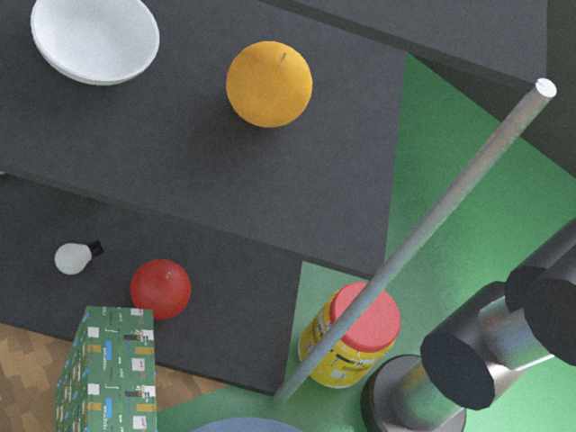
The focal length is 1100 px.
camera-nearest of the bulb at <76, 256> and the bowl at <95, 38> ... The bowl.
camera-nearest of the jar at <356, 342> and the spot at pixel <432, 280> ... The jar at <356, 342>.
camera-nearest of the spot at pixel <36, 5> and the spot at pixel <171, 397> ... The spot at pixel <36, 5>.
depth to the spot at pixel <263, 327> ... 50in.
real distance the bowl at <95, 38> to the jar at <356, 342> ... 16in.
depth of the spot at pixel <388, 309> ... 47in.
depth to the spot at pixel <315, 370> ... 49in.
